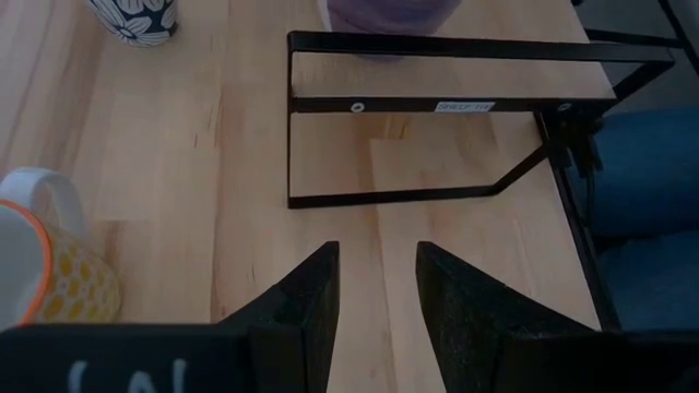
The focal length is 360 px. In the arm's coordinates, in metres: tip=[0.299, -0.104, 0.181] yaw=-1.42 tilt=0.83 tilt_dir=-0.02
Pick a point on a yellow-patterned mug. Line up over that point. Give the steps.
Yellow-patterned mug: at (49, 277)
Going straight down, the gripper lands at: (324, 332)
Gap right in the picture ≈ -0.141 m
Gap up in the picture ≈ 0.009 m
Picture right, in the arm's axes = (cos(yaw), sin(yaw)) = (cos(-1.42), sin(-1.42)) = (0.150, -0.989)
Picture up, in the arm's axes = (-sin(yaw), cos(yaw)) = (0.989, 0.150)
Move = gap right · picture right + gap up · picture up = -0.141 · (0.150, -0.989) + 0.009 · (0.989, 0.150) = (-0.012, 0.141) m
Goal = tip + move = (0.299, -0.104) + (-0.012, 0.141) = (0.287, 0.037) m
Distance to move = √((-0.012)² + 0.141²) = 0.142 m
Lined up before the move (within 0.02 m)? 0.142 ≥ 0.02, so no
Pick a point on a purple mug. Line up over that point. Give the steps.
Purple mug: at (389, 16)
Going straight down, the gripper lands at: (324, 332)
Gap right in the picture ≈ 0.006 m
Gap up in the picture ≈ 0.111 m
Picture right, in the arm's axes = (cos(yaw), sin(yaw)) = (cos(-1.42), sin(-1.42)) = (0.150, -0.989)
Picture up, in the arm's axes = (-sin(yaw), cos(yaw)) = (0.989, 0.150)
Move = gap right · picture right + gap up · picture up = 0.006 · (0.150, -0.989) + 0.111 · (0.989, 0.150) = (0.111, 0.011) m
Goal = tip + move = (0.299, -0.104) + (0.111, 0.011) = (0.410, -0.093) m
Distance to move = √(0.111² + 0.011²) = 0.112 m
Lined up before the move (within 0.02 m)? 0.112 ≥ 0.02, so no
